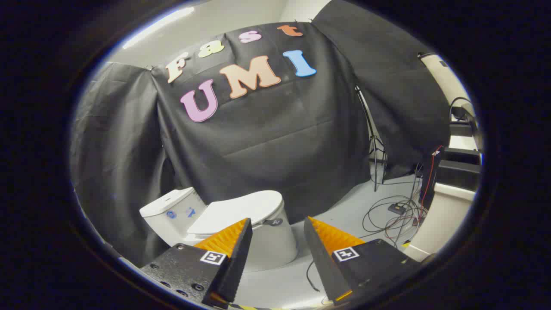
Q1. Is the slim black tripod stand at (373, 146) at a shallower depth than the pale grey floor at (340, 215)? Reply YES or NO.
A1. NO

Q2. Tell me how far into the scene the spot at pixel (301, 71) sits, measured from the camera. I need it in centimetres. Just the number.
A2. 74.2

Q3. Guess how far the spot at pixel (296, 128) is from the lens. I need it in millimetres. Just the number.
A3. 805

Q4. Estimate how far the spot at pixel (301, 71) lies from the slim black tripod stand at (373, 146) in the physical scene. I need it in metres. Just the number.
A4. 0.819

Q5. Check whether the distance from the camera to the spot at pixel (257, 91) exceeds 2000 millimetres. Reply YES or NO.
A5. NO

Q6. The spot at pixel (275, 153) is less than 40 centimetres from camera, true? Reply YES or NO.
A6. NO

